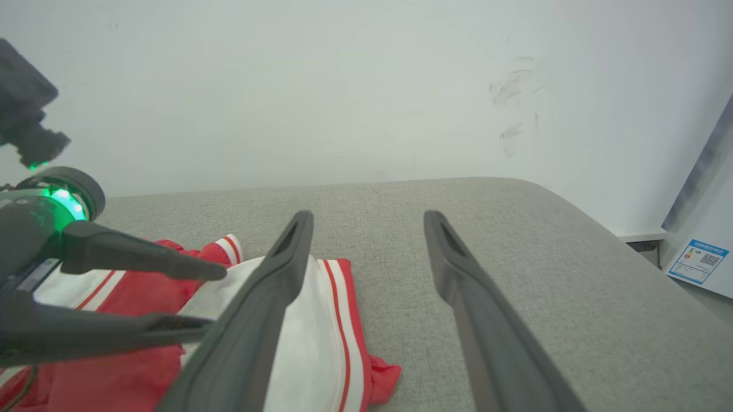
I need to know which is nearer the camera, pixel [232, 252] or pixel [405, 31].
Pixel [232, 252]
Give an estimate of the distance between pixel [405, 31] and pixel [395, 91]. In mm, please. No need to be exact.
Roughly 104 mm
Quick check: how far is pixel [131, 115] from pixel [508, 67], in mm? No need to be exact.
Roughly 762 mm
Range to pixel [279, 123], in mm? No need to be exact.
Roughly 572 mm
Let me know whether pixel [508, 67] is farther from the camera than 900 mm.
Nope
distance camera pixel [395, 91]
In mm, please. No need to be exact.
Roughly 551 mm
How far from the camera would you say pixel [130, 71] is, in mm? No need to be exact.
Roughly 512 mm
